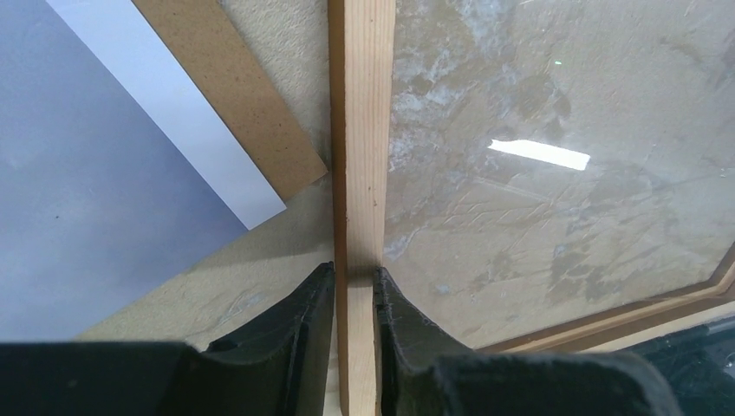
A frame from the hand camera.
[request] The spot at pixel (139, 226) is it farther from camera than the spot at pixel (557, 199)? Return a boolean.
[reply] false
[request] Estimate the real-world distance between the spot at pixel (305, 295) and the spot at pixel (269, 261).
[reply] 5.4 centimeters
[request] depth from camera for the spot at pixel (489, 190)
[reply] 17.4 centimeters
[request] please estimate depth for the spot at pixel (17, 217)
[reply] 11.1 centimeters
[request] I need to know: is the spot at pixel (269, 261) over 20 centimeters from the camera? Return a boolean.
[reply] false
